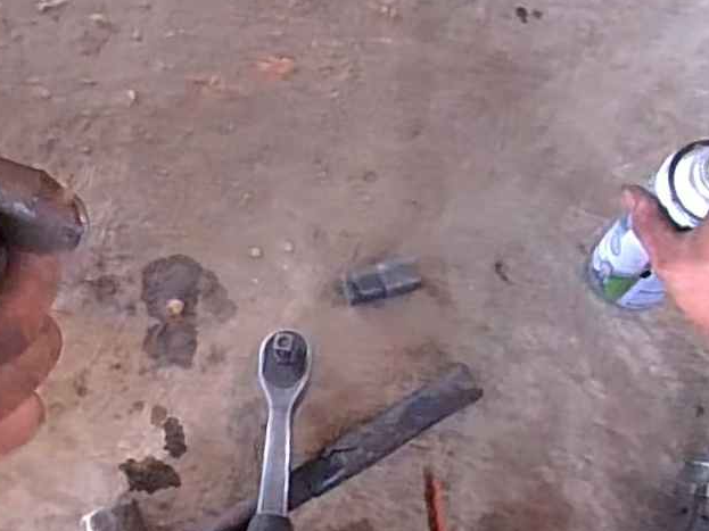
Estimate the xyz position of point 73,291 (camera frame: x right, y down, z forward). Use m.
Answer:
(-0.222, 0.021, 0.610)

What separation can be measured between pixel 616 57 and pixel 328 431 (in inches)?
15.93

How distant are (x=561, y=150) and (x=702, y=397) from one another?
23.0cm

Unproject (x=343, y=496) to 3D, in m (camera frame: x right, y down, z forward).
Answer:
(-0.009, 0.177, 0.588)

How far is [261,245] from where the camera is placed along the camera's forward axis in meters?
0.637

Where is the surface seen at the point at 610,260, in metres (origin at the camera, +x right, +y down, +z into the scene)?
(0.192, -0.002, 0.601)

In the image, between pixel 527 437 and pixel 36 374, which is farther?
pixel 527 437

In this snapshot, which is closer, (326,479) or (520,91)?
(326,479)

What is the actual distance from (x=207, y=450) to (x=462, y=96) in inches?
14.27

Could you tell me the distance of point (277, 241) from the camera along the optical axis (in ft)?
2.097

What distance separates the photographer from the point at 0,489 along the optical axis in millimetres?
569

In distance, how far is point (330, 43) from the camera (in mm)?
688

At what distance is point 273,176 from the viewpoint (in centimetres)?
65.3

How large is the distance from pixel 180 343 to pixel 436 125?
0.280m

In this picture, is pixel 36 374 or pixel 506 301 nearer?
pixel 36 374

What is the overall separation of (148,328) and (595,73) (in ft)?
1.420

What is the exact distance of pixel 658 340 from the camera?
64.1 centimetres

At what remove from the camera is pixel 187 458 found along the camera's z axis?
58.6 cm

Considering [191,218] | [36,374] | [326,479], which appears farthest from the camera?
[191,218]

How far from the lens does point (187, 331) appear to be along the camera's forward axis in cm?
61.3

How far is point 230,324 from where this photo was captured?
61.7cm

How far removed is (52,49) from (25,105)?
5.5 centimetres

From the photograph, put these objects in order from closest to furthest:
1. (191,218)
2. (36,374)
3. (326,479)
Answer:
1. (36,374)
2. (326,479)
3. (191,218)
